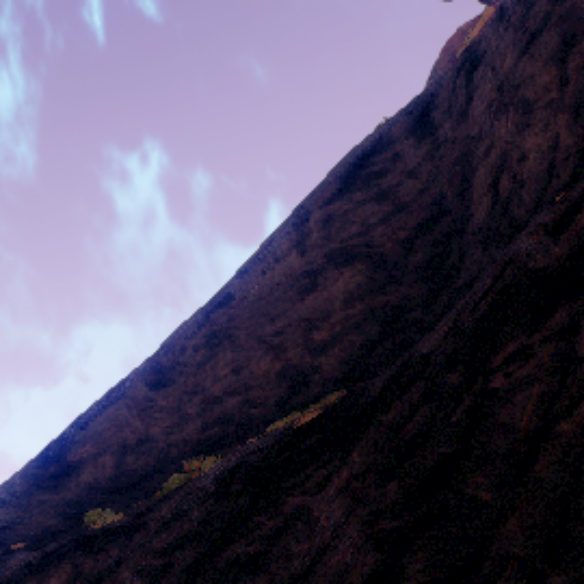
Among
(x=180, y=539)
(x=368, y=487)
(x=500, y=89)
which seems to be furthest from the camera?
(x=500, y=89)

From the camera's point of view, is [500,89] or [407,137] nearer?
[500,89]

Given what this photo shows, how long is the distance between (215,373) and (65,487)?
13.0 feet

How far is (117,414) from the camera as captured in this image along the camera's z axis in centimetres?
1512

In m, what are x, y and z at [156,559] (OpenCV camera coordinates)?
(-1.81, 3.59, 8.70)

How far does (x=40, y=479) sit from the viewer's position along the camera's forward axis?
564 inches

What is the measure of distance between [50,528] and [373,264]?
25.9 ft

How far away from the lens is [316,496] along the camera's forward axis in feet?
23.3

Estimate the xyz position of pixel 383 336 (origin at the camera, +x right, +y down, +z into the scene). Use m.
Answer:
(1.50, 0.84, 12.05)

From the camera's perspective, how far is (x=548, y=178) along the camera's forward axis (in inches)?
373

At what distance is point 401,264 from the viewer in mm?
13129

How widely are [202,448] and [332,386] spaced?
298 centimetres

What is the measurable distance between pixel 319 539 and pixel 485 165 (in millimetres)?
7452

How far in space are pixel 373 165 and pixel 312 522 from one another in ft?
33.0

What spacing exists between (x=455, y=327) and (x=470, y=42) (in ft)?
32.6

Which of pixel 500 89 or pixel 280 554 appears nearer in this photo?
pixel 280 554

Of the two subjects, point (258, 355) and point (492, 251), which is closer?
point (492, 251)

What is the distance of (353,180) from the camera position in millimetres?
15507

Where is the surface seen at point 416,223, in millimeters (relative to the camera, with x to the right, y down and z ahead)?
(2213, -1146, 13422)

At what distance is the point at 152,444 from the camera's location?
550 inches

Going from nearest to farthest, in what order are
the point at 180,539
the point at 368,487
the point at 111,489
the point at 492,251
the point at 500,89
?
the point at 368,487, the point at 180,539, the point at 492,251, the point at 500,89, the point at 111,489

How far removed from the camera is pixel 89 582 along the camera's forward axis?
30.6ft

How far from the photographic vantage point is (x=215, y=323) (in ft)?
51.9
